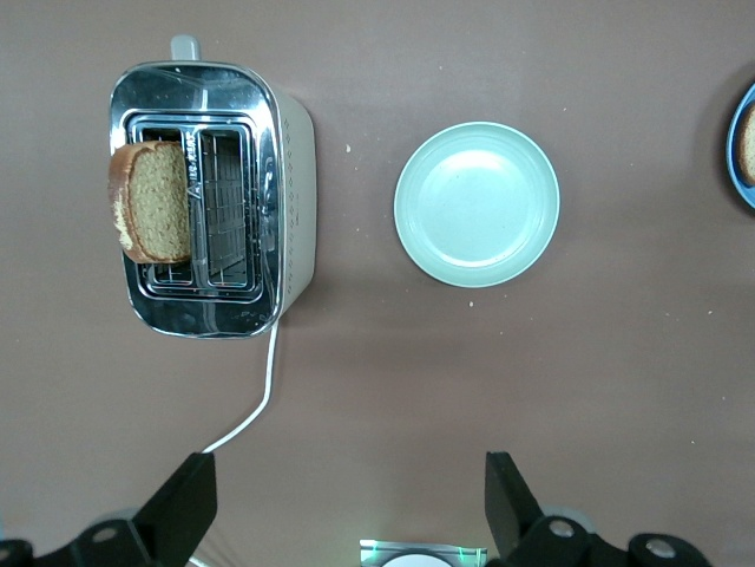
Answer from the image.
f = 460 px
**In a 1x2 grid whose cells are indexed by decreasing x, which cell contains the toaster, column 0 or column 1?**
column 1

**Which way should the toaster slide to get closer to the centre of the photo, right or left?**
right

